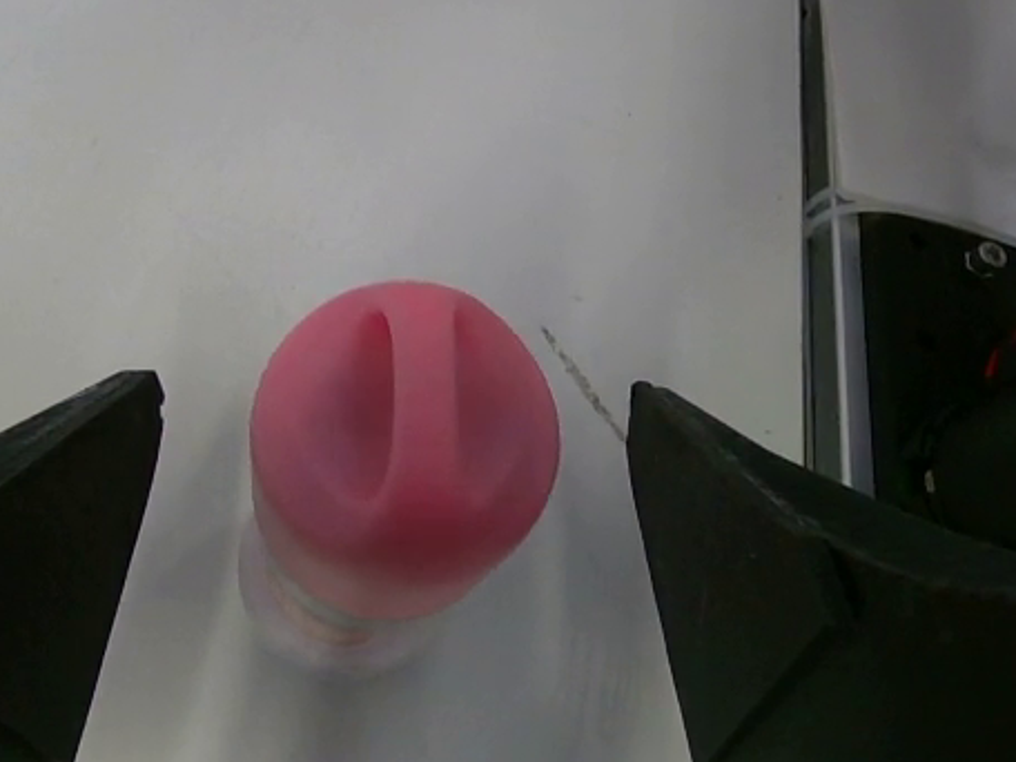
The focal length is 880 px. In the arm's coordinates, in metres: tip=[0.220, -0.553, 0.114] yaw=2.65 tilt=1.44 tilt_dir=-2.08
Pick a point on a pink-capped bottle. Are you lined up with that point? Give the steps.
Pink-capped bottle: pixel (406, 442)
Where the gripper would land if it went straight down: (387, 404)
Gap right in the image: about -0.002 m
Gap up in the image: about -0.024 m
Image right, in the arm's axes = (cos(yaw), sin(yaw)) = (cos(2.65), sin(2.65)) = (-0.882, 0.472)
Image up, in the arm's axes = (-sin(yaw), cos(yaw)) = (-0.472, -0.882)
Move = gap right * image right + gap up * image up = -0.002 * (-0.882, 0.472) + (-0.024) * (-0.472, -0.882) = (0.013, 0.020) m
Goal = tip + move = (0.220, -0.553) + (0.013, 0.020) = (0.233, -0.533) m
Length of the move = sqrt(0.013^2 + 0.020^2) = 0.024 m
Lined up (within 0.02 m)? 0.024 >= 0.02, so no
